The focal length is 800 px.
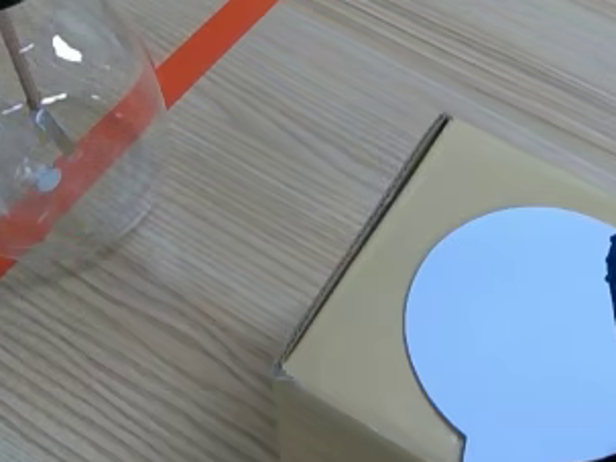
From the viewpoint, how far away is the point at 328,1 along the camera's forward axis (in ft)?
1.338

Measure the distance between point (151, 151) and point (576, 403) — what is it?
0.193m

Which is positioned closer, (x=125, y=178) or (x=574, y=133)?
(x=125, y=178)

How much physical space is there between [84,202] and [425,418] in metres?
0.162

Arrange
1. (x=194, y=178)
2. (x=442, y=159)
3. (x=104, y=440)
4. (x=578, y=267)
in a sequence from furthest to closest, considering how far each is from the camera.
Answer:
(x=194, y=178) > (x=104, y=440) > (x=442, y=159) > (x=578, y=267)

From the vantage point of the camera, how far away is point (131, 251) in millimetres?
333

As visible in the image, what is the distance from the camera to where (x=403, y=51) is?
15.38 inches

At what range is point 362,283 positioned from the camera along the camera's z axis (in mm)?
212

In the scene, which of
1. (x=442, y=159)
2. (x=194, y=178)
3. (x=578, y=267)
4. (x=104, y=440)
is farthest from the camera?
(x=194, y=178)

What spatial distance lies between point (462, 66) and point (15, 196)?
0.217 m

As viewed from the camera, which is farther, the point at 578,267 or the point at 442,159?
the point at 442,159

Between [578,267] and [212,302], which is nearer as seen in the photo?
[578,267]

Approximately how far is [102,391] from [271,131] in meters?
0.136

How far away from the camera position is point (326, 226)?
33.9cm

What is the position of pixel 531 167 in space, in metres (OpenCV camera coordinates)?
(0.065, -0.018, 0.228)

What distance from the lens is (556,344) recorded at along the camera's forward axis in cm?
19.6

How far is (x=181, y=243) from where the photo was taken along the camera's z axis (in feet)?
1.098

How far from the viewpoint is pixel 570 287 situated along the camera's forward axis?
0.666 ft

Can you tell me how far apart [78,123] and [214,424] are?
0.118 m

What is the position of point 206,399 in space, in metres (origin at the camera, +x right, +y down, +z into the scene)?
(-0.038, 0.063, 0.302)

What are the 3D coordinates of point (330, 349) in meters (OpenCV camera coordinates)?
(0.006, 0.030, 0.203)

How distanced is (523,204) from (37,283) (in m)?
0.200

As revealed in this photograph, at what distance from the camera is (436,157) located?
9.11 inches
